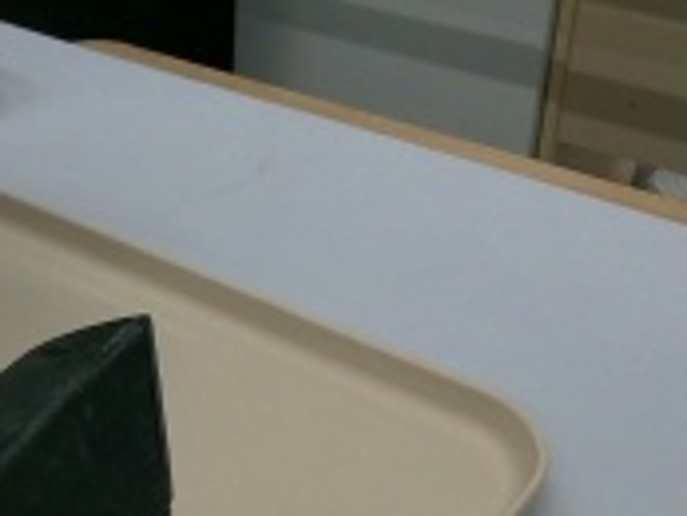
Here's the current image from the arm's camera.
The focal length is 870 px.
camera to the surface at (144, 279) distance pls 33.5 cm.
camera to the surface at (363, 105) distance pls 176.1 cm.
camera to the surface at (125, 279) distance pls 33.8 cm.
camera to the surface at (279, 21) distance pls 182.2 cm.
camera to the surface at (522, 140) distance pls 156.1 cm.
